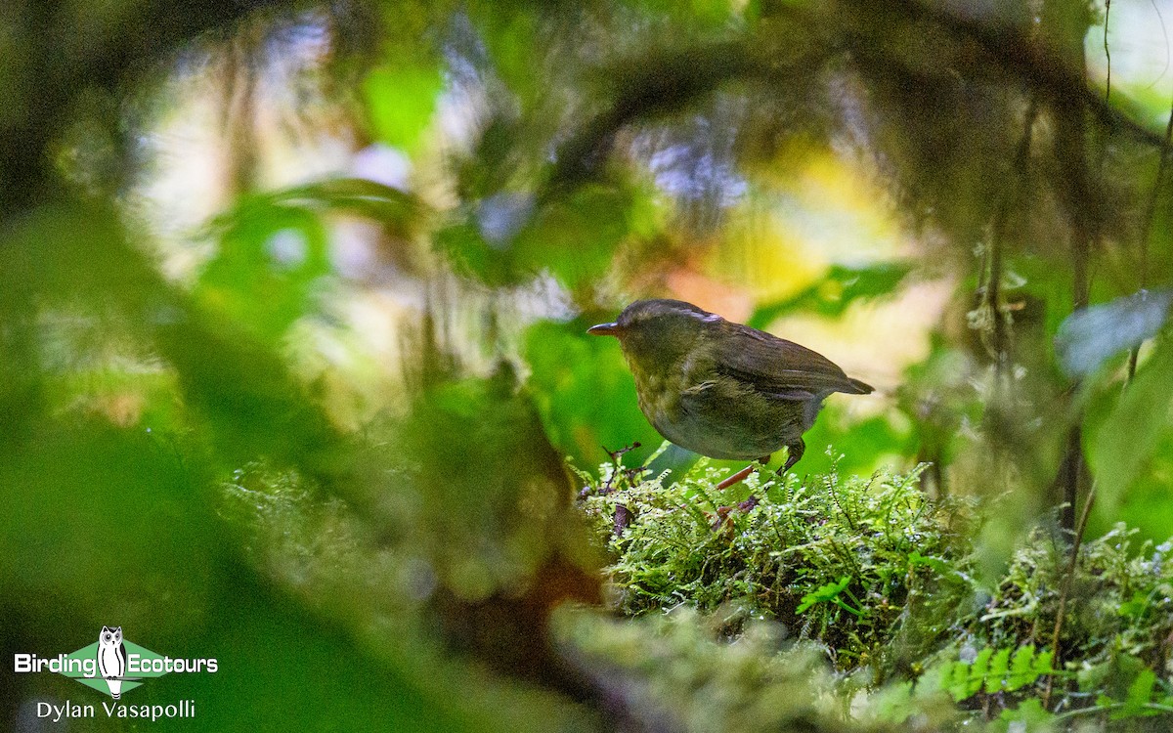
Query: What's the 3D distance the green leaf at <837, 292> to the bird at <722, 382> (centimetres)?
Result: About 8.1 centimetres, straight-line.
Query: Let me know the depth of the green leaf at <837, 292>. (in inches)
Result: Estimated at 19.0 inches.
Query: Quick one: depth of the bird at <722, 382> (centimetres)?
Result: Its depth is about 45.1 centimetres.
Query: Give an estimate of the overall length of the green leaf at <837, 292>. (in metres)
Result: I'd guess 0.085 metres.
